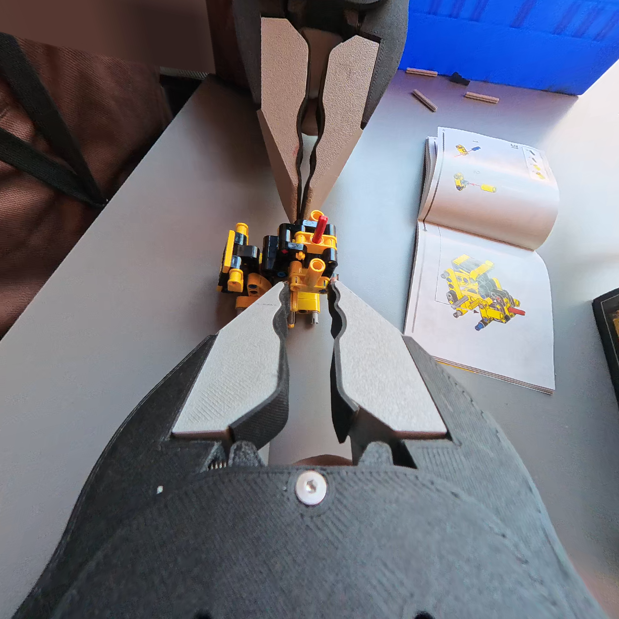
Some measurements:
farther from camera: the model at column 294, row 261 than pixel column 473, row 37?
nope

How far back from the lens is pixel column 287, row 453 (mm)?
143 mm

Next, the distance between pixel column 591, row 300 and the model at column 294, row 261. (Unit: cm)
23.7 cm

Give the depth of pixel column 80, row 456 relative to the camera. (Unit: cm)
13.4 cm

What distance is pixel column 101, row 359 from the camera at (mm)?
155 mm

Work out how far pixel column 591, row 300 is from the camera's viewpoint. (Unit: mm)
203 mm

